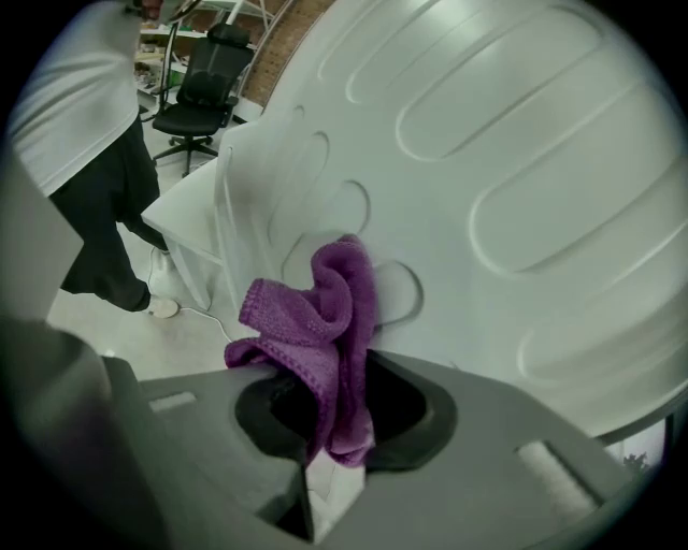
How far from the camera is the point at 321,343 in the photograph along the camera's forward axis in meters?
0.09

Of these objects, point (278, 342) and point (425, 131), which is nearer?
point (425, 131)

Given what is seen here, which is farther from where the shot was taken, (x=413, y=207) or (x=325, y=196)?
(x=325, y=196)

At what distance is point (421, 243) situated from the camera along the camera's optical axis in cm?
7.3

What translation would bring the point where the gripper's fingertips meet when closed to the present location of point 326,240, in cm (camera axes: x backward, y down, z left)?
(-1.0, -7.6, 1.0)

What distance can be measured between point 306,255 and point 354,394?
11.4 cm

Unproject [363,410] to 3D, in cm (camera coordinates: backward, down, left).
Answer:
(-9.2, 9.8, -1.0)

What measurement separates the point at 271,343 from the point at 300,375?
2.3 centimetres

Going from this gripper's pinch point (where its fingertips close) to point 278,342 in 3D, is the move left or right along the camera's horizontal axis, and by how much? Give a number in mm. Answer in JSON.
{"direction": "left", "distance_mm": 31}

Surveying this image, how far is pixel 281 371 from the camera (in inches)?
2.82

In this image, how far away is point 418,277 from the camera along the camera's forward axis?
77 millimetres

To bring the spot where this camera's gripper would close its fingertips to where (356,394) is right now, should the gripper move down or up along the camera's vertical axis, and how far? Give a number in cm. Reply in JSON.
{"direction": "down", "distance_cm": 2.9}

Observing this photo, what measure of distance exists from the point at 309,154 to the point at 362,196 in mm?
67

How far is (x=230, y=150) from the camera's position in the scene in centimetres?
13.7

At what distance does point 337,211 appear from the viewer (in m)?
0.10

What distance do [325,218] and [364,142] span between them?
0.06 metres

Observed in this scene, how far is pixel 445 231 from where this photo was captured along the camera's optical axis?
64 mm

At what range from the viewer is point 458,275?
6.4cm

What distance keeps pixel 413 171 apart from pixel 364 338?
0.320 feet

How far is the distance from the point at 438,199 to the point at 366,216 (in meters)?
0.04

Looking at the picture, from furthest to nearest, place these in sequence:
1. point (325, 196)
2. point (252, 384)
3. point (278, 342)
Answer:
point (325, 196)
point (278, 342)
point (252, 384)

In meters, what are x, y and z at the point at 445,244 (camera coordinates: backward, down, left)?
(-0.065, -0.012, -0.043)

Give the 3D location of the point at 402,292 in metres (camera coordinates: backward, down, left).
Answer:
(-0.084, 0.012, -0.029)

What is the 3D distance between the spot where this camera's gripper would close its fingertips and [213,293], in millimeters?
962

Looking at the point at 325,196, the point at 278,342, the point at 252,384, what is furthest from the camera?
the point at 325,196

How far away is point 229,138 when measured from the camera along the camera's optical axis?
0.408ft
